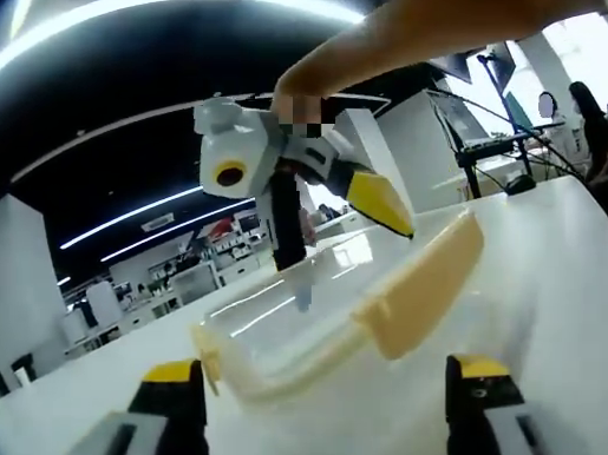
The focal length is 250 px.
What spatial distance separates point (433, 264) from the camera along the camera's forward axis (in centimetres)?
9.4

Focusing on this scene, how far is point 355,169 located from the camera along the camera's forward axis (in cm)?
14.9

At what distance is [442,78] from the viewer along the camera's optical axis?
11.985 feet

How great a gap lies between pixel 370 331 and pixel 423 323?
2.5 cm

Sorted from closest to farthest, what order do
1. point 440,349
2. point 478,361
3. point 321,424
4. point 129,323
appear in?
1. point 478,361
2. point 321,424
3. point 440,349
4. point 129,323

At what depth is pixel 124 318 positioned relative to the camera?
178.0 centimetres

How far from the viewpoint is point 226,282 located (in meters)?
2.316

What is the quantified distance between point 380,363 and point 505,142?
74.7cm

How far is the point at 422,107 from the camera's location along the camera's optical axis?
4.241 metres

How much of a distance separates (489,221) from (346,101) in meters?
4.549

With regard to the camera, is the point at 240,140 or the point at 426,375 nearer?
the point at 426,375

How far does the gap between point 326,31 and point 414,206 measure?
396.2cm

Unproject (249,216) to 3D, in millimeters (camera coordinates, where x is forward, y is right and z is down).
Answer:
(5819, -1290, -275)

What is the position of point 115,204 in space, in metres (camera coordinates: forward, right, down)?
(3.538, -3.431, -0.483)

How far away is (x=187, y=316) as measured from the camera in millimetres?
666

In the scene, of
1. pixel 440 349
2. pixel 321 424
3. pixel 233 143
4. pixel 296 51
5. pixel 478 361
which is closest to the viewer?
pixel 478 361

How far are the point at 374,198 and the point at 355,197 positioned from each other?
0.046 ft

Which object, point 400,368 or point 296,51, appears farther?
point 296,51

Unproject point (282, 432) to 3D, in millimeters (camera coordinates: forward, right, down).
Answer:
(117, -16, 128)

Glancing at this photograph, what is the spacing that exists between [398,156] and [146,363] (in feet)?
18.065

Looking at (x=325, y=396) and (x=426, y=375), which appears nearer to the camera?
(x=426, y=375)

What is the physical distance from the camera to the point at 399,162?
16.426ft

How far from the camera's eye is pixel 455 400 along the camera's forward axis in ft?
0.198
